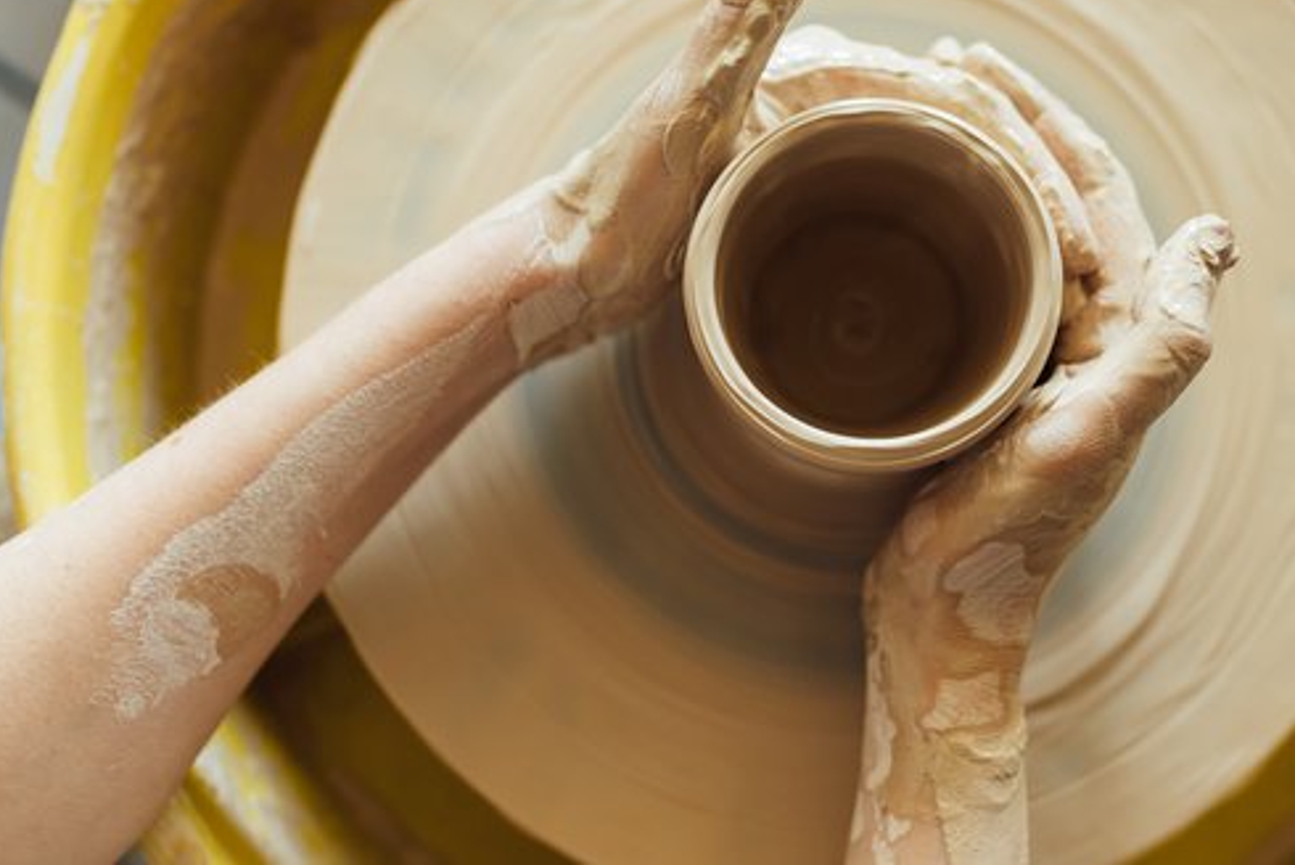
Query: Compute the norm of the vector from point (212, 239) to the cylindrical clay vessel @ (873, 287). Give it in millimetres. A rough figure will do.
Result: 218 millimeters
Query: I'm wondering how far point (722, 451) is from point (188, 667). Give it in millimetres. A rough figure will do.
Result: 148 millimeters
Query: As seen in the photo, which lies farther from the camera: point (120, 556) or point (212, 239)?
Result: point (212, 239)
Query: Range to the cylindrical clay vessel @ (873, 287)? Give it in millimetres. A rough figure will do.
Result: 507 millimeters
